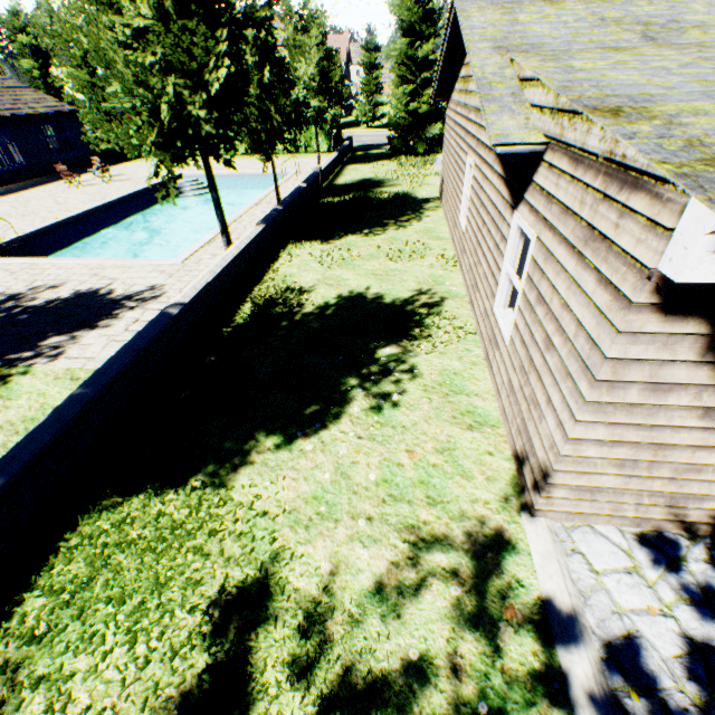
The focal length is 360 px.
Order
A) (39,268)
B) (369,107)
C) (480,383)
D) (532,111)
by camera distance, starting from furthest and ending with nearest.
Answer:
(369,107), (39,268), (480,383), (532,111)

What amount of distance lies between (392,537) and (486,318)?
4.14m

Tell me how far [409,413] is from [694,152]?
4.12 metres

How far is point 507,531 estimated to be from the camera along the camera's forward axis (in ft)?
13.2

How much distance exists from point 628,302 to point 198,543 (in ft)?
15.3

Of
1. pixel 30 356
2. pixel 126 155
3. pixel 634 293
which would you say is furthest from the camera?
pixel 126 155

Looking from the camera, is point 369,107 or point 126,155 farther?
point 369,107

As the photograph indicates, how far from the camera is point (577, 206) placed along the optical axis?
3.25m

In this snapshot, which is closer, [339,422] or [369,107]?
[339,422]

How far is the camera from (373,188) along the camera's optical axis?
1783 centimetres

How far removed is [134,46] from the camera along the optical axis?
7.87 m

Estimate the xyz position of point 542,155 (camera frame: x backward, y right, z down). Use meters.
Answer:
(-4.11, 2.13, -2.32)

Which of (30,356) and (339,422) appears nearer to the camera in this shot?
(339,422)

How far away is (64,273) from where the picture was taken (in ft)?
34.5

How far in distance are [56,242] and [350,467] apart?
681 inches

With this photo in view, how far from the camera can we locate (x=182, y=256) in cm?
1110

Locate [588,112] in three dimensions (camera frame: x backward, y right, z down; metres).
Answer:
(-3.06, 1.97, -2.10)

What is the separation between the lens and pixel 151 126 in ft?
26.9

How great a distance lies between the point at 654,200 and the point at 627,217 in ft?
0.87

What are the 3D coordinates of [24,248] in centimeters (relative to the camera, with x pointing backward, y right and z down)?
(-1368, -1276, -417)

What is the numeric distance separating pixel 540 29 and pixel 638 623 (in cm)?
861

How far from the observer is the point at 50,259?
11.3m

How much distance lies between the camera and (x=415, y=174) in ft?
65.0
